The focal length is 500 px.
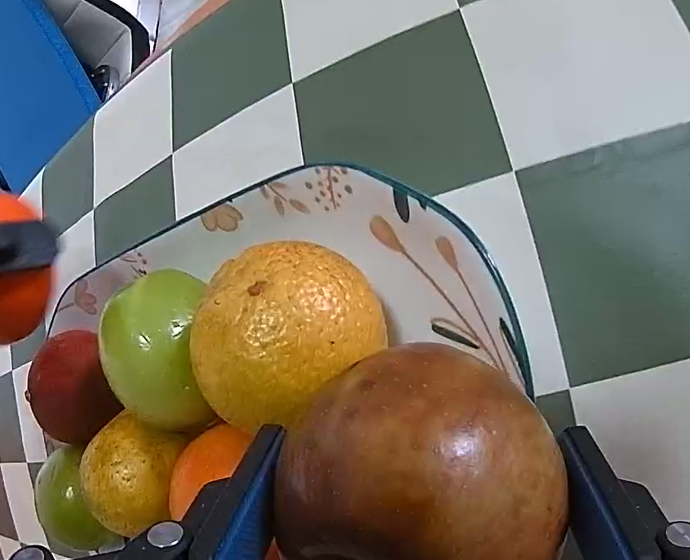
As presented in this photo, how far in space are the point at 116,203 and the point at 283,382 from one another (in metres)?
0.205

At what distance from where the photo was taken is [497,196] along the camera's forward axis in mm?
166

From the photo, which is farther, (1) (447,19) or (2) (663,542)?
(1) (447,19)

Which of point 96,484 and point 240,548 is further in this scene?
point 96,484

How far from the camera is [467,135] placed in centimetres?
17.3

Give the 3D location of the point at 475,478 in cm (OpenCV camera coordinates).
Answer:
(2.1, 3.2, 7.5)

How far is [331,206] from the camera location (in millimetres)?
176

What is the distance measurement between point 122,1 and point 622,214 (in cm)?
115.0

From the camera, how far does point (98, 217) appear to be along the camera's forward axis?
289 millimetres

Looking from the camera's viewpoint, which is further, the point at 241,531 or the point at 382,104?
the point at 382,104

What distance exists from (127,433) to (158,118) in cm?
17.5

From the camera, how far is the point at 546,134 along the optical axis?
0.158m

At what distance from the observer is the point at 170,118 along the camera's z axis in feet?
0.852

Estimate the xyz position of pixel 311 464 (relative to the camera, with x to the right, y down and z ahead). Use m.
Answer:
(-0.007, 0.033, 0.086)

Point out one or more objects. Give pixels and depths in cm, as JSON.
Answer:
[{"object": "brown-red apple", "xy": [422, 497], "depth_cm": 7.5}, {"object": "dark red fruit", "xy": [69, 387], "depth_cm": 20.3}, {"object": "green apple", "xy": [153, 346], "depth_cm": 16.7}]

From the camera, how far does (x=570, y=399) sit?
0.482 feet

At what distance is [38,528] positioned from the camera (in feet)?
1.087

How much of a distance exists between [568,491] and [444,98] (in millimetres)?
144
